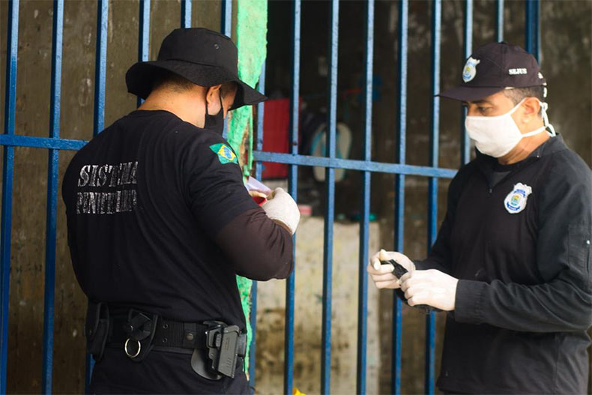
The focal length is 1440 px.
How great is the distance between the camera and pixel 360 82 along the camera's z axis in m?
12.4

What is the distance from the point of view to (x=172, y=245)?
3531 millimetres

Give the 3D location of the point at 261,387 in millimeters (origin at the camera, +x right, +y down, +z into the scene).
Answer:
(-274, 1494, 11336)

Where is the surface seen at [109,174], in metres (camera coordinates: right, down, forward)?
(-0.47, -0.06, 3.68)

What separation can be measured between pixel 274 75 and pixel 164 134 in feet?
32.8

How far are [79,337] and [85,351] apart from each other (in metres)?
0.10

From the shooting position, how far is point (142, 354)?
11.6 feet

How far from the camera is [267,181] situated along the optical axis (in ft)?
40.4

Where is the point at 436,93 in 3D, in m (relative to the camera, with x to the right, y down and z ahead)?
(0.60, -0.44, 6.16)

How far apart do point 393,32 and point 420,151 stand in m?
1.17

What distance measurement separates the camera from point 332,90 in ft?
18.6

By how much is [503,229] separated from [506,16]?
550 cm

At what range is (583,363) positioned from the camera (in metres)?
4.59

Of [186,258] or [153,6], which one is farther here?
[153,6]

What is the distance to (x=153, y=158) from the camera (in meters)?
3.55

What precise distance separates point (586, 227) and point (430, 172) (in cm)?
201

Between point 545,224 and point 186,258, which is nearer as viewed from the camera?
point 186,258

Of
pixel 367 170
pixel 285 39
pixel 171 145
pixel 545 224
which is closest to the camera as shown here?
pixel 171 145

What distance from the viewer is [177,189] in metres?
3.50

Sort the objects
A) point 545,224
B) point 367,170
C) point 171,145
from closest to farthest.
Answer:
point 171,145
point 545,224
point 367,170

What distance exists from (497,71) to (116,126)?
153 cm

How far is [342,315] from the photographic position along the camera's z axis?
11.6 metres

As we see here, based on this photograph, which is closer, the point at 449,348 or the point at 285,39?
the point at 449,348
